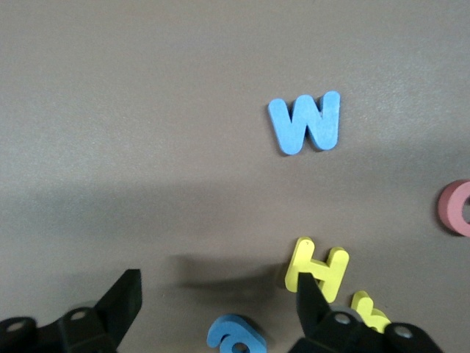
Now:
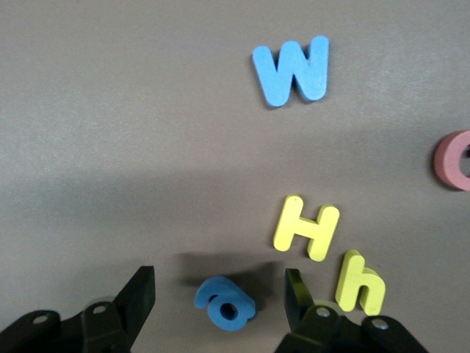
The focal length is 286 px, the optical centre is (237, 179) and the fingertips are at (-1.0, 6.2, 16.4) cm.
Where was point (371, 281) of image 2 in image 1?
[379, 322]
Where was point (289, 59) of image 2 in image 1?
[303, 112]
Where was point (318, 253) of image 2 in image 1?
[328, 294]
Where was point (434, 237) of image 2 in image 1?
[439, 280]
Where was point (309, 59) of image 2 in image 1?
[322, 111]
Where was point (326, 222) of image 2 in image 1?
[336, 264]
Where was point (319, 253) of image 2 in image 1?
[330, 294]
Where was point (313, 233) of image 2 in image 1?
[323, 275]
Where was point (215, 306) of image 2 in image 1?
[227, 345]
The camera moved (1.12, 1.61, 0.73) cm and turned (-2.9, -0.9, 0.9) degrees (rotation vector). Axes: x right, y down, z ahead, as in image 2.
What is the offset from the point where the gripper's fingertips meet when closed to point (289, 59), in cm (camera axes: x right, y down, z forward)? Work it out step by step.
Match in image 1: (303, 112)
Lens distortion: small
Corrected for the turn = (303, 112) rotated by (2.9, 0.9, -0.9) degrees = (307, 95)
Disparity in y = 95 - 59 = 36 px
Pixels from centre = 95 - 179 = -84 px
Depth = (focal length * move down - pixels from centre * move ahead) / disparity = (286 * 1.61 - (-84) * 0.73) / 36 = (460.46 - (-61.32)) / 36 = 521.78 / 36 = 14.5 cm
Right of the camera = (x - centre x) * depth / focal length = (289 - 237) * 14.5 / 286 = 2.6 cm
Down from the camera = (y - centre y) * depth / focal length = (59 - 179) * 14.5 / 286 = -6.1 cm
Offset = (right, down, depth) - fingertips = (2.6, -6.1, 14.5) - (-1.0, 6.2, 16.4) = (3.6, -12.3, -1.9) cm
Between the fingers? no
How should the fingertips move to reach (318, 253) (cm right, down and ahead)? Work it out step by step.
Match in image 1: (328, 294)
Lens distortion: small
Corrected for the turn = (328, 294) rotated by (2.9, 0.9, -0.9) degrees = (333, 277)
Disparity in y = 277 - 253 = 24 px
Pixels from centre = 277 - 179 = 98 px
Depth = (focal length * move down - pixels from centre * move ahead) / disparity = (286 * 1.61 - 98 * 0.73) / 24 = (460.46 - 71.54) / 24 = 388.92 / 24 = 16.2 cm
Right of the camera = (x - centre x) * depth / focal length = (318 - 237) * 16.2 / 286 = 4.6 cm
Down from the camera = (y - centre y) * depth / focal length = (253 - 179) * 16.2 / 286 = 4.2 cm
Offset = (right, down, depth) - fingertips = (4.6, 4.2, 16.2) - (-1.0, 6.2, 16.4) = (5.6, -2.0, -0.2) cm
Between the fingers? no
